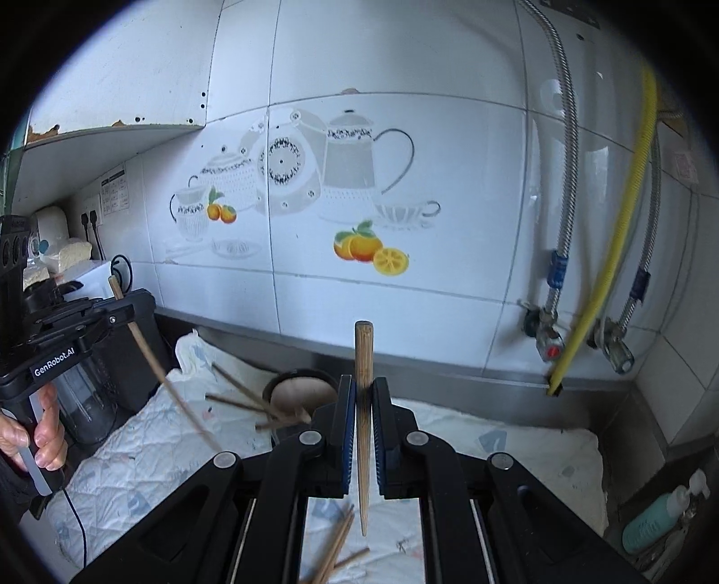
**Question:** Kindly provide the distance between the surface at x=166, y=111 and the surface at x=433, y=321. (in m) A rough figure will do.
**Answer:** 0.49 m

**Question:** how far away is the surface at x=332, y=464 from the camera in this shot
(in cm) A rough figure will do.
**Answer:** 7 cm

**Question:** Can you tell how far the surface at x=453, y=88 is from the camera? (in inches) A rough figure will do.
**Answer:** 9 in

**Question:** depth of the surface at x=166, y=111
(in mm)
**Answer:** 235 mm

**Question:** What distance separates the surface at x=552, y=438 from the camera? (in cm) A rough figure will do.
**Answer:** 33 cm

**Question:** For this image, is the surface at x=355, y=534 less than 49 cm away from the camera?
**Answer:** yes

